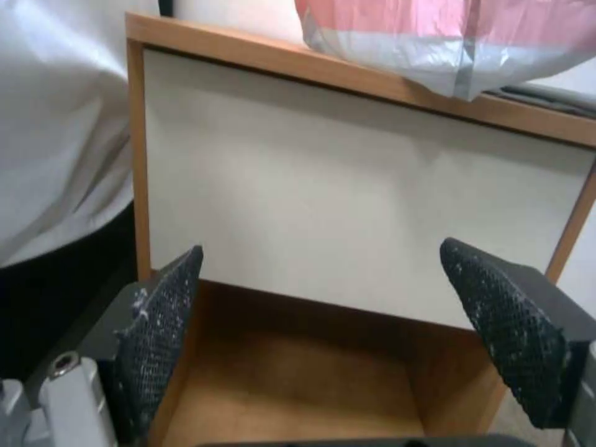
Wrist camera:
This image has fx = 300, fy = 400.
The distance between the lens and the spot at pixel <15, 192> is 216 mm.
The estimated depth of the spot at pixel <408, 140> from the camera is 247 mm.
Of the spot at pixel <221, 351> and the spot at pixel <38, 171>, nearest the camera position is the spot at pixel <38, 171>.
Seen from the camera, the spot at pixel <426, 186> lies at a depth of 259 mm.
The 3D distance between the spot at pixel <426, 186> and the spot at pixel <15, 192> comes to 320 mm.
